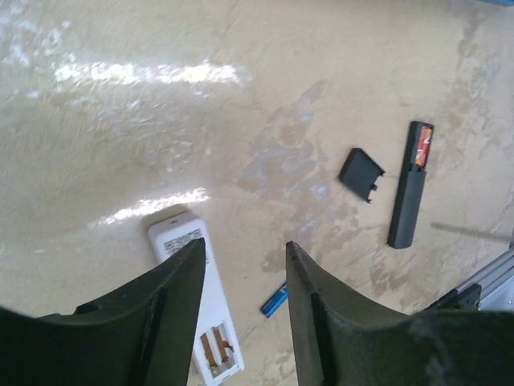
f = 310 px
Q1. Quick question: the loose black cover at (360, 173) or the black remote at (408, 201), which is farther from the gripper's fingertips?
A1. the black remote

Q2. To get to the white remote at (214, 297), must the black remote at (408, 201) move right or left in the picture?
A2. left

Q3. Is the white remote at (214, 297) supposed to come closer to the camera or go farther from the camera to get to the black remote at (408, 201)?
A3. farther

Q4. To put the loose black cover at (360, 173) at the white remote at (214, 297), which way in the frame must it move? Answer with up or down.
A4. down

